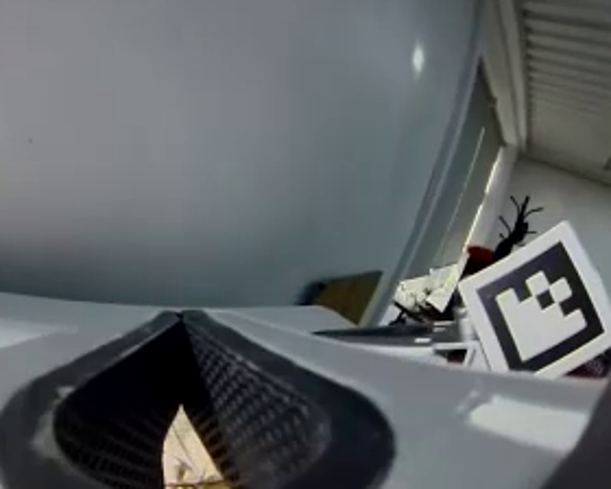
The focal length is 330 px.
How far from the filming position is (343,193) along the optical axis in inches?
40.80

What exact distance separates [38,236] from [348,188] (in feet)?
2.809

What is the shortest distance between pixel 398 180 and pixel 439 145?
0.488 m

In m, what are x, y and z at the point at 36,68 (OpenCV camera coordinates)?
(-0.337, -0.217, 0.281)

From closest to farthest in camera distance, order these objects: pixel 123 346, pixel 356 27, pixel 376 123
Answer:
pixel 123 346 → pixel 356 27 → pixel 376 123

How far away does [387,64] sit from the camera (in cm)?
95.0

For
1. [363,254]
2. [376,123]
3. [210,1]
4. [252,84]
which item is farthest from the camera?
[363,254]

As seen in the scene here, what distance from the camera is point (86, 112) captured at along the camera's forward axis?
364 mm

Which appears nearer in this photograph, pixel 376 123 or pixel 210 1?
pixel 210 1

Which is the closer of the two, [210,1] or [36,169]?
[36,169]

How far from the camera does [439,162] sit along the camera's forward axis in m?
1.758

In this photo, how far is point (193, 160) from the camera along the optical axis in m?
0.551

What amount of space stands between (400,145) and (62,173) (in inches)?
45.48

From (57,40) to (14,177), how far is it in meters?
0.209

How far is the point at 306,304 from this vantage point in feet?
3.848

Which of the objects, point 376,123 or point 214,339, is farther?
point 376,123

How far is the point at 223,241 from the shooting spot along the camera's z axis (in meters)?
0.711

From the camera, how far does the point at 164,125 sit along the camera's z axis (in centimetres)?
47.3

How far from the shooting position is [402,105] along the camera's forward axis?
1144 mm

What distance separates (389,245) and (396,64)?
830 millimetres

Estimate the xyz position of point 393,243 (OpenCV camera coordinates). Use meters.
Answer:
(0.417, 0.002, 1.655)

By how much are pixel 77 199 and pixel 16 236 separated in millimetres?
112

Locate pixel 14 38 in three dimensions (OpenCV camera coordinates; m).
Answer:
(-0.348, -0.246, 0.240)
